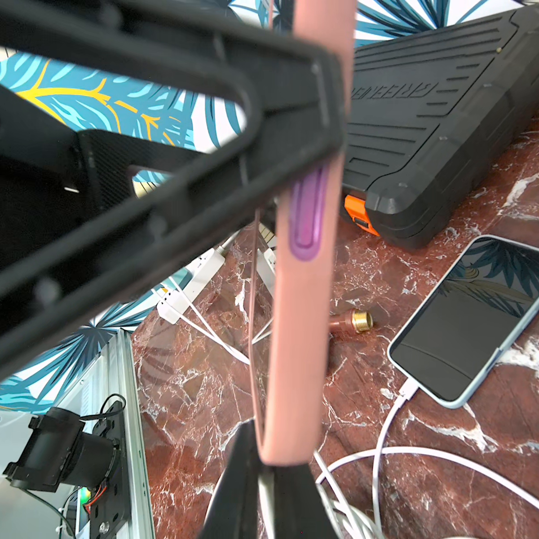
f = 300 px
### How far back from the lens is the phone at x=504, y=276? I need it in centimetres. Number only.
27.1

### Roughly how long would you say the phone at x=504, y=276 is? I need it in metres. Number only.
0.151

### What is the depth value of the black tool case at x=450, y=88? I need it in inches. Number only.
13.2

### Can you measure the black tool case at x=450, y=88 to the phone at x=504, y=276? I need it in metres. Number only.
0.202

